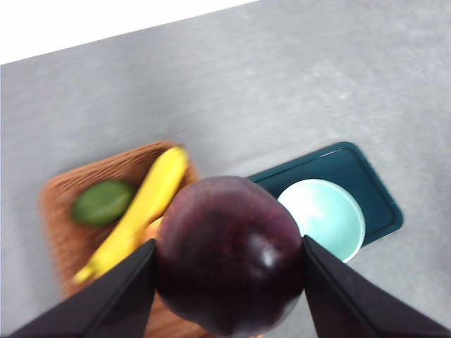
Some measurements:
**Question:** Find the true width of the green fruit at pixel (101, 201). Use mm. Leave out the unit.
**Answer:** 57

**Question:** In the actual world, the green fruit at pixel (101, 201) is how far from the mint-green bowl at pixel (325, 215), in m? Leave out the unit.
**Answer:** 0.316

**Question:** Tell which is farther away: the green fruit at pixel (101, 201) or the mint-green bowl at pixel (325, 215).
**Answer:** mint-green bowl

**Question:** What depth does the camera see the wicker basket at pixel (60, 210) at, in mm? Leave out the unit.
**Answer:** 415

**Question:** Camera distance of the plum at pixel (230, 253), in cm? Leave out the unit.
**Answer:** 9.4

